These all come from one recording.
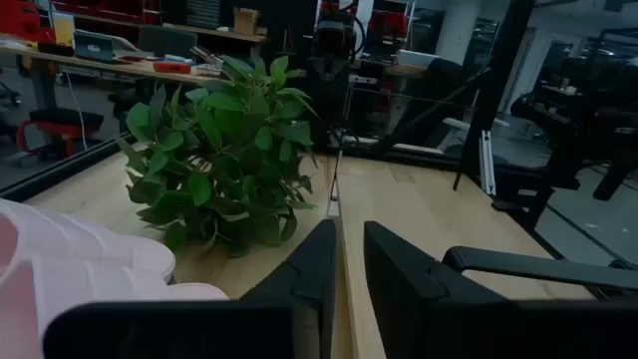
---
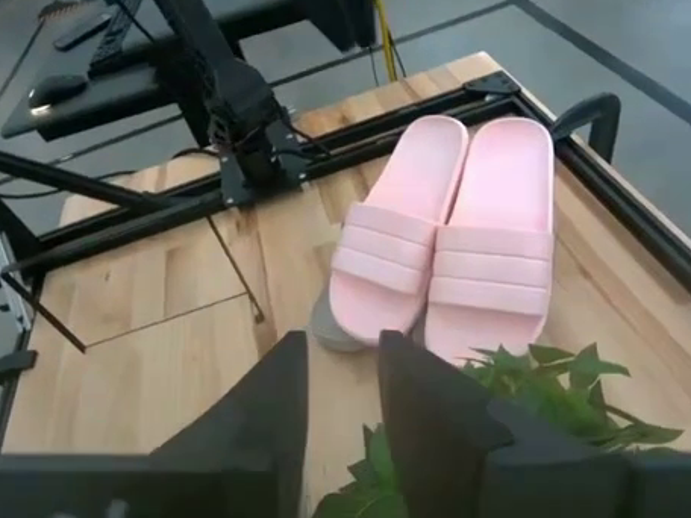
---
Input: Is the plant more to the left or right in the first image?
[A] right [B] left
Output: B
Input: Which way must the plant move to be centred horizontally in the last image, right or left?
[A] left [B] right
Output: A
